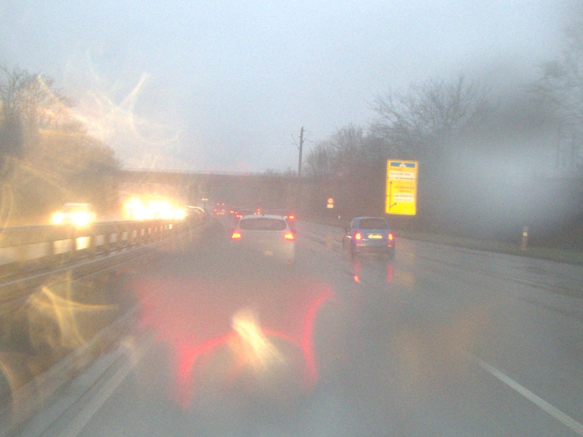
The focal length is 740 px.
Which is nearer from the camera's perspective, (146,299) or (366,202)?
(146,299)

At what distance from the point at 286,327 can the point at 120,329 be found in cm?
853

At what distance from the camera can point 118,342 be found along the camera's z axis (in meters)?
8.69

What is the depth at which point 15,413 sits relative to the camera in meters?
5.44

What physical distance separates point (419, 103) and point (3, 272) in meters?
53.4

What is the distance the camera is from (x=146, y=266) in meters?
18.8

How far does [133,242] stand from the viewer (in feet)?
56.7

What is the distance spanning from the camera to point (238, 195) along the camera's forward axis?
17.9m

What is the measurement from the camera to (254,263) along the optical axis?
17.8m

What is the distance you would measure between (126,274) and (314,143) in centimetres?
4524

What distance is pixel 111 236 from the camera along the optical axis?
1475 centimetres

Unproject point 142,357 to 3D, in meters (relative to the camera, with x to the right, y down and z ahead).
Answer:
(-1.58, 1.40, 7.80)

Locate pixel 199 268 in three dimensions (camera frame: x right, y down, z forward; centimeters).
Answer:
(-222, 115, 1770)

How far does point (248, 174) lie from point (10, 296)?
10.5 meters

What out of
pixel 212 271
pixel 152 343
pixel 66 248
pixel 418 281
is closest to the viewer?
pixel 152 343

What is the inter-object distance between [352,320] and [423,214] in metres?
10.1

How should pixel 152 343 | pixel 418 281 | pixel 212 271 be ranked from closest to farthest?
pixel 152 343, pixel 212 271, pixel 418 281

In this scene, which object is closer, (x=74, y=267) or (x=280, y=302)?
(x=74, y=267)

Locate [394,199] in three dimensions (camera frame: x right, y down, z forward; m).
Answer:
(8.46, -1.45, 60.65)

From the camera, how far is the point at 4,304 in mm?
7579

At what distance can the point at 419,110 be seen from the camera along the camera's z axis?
59998 mm

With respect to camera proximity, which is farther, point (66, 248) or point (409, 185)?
point (409, 185)

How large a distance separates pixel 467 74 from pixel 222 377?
55.4m
